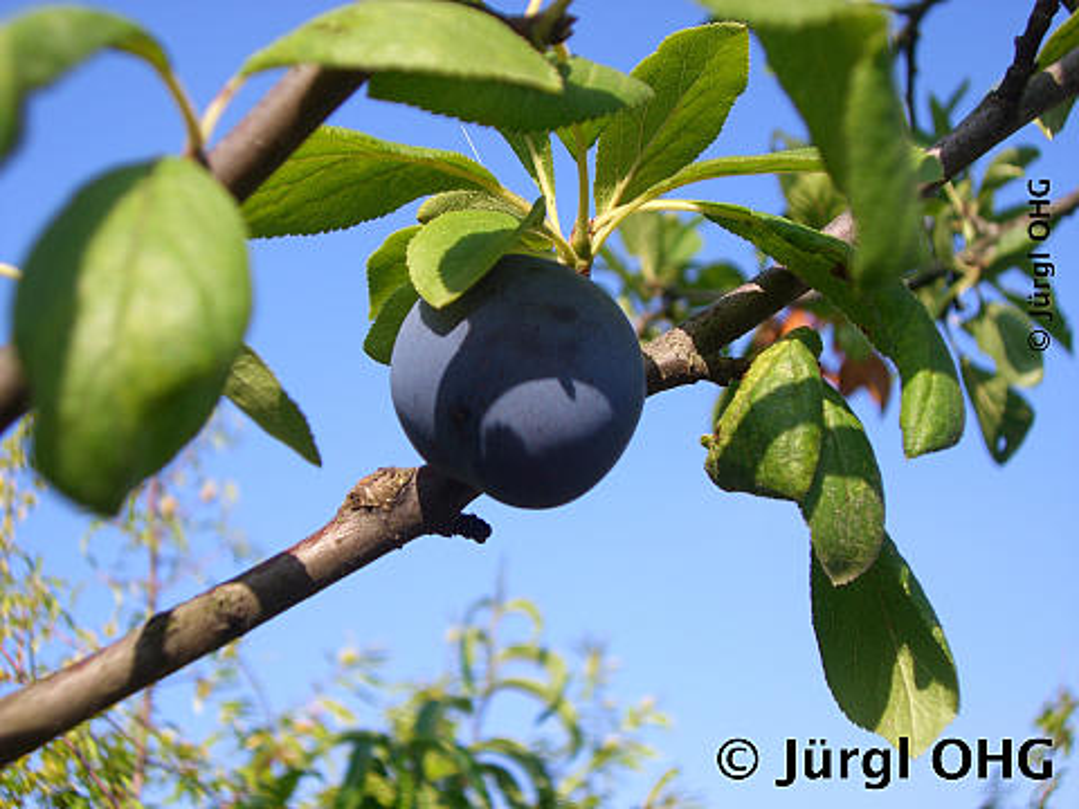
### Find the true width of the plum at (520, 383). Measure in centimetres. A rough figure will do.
3 cm

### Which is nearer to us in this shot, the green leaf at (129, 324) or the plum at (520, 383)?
the green leaf

